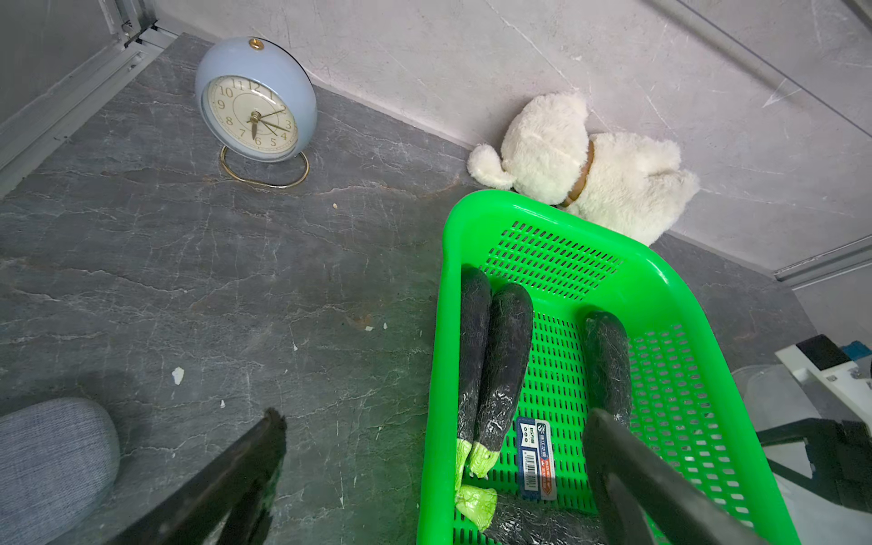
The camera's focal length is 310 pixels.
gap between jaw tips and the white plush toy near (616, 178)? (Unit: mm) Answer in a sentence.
Measured at the fingertips, my distance to the white plush toy is 383 millimeters.
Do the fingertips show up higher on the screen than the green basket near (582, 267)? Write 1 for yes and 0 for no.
0.
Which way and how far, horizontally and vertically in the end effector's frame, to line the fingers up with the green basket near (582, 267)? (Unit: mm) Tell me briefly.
Shift 153 millimeters right and 61 millimeters down.
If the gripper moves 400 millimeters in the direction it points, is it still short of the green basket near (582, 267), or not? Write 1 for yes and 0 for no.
0
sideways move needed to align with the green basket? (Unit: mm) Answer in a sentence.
Compared with the fingertips, the green basket sits off to the side by 153 millimeters right.
